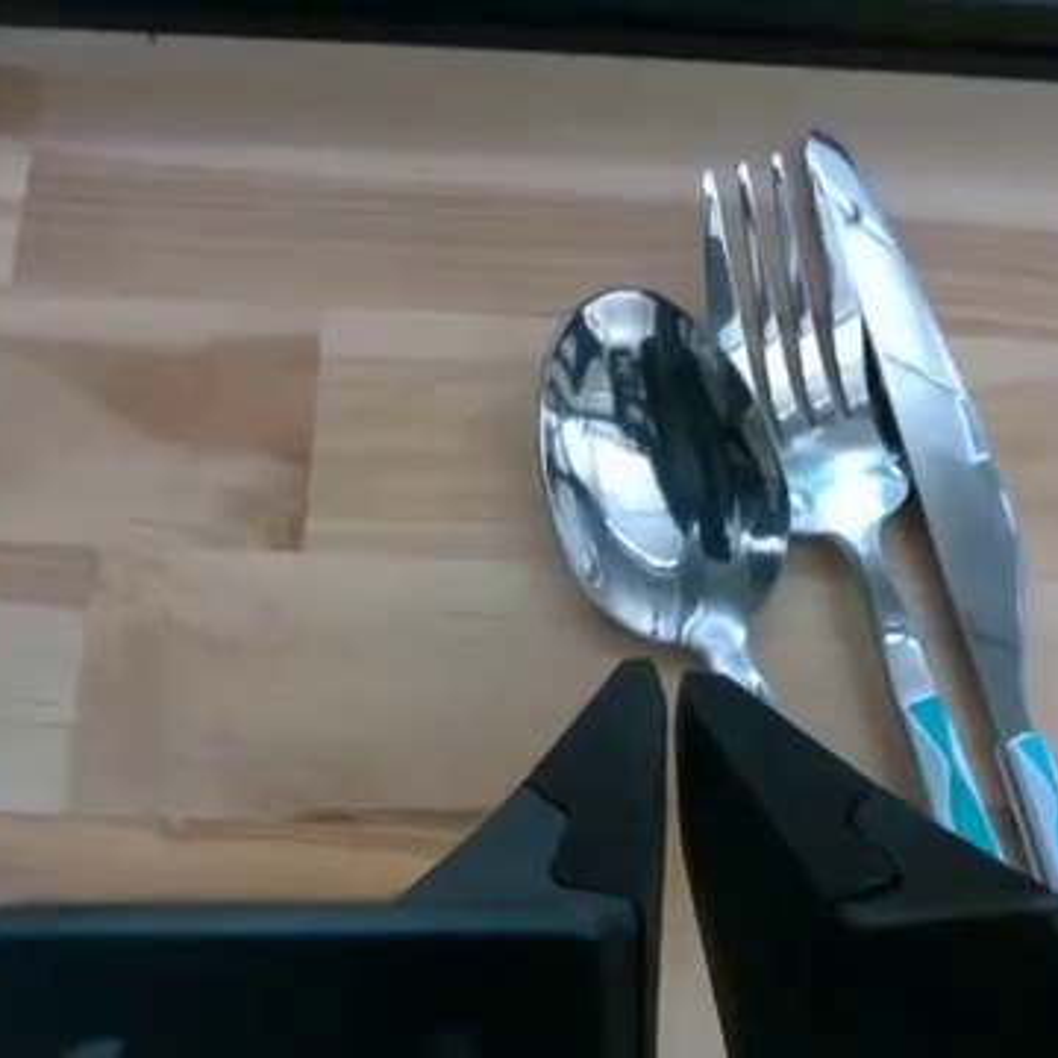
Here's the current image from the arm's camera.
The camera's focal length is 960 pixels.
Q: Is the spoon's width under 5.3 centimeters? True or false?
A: True
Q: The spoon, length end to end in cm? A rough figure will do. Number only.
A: 6
